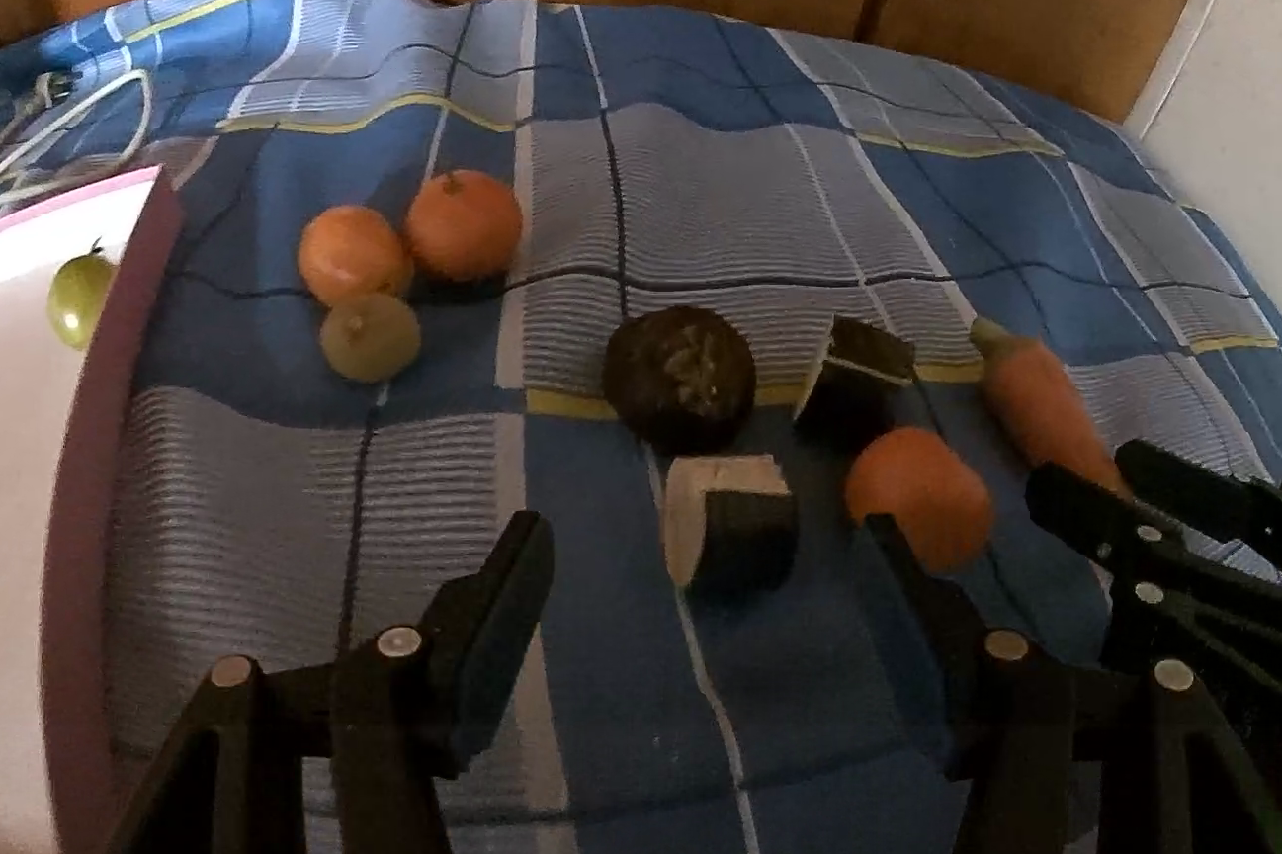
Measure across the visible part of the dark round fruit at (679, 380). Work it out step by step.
Real span ≈ 4.2 cm
Opposite edges: (601, 383), (756, 378)
Span in pixels = √((756 - 601)² + (383 - 378)²) = 155 px
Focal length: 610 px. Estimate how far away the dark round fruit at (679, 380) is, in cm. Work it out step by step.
Depth = focal length × real span / span in pixels = 610 × 4.2 / 155 = 16.5 cm
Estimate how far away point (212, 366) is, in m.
0.144
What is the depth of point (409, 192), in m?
0.207
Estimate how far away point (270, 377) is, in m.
0.151
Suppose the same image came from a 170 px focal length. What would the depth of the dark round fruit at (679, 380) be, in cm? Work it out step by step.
Depth = focal length × real span / span in pixels = 170 × 4.2 / 155 = 4.6 cm
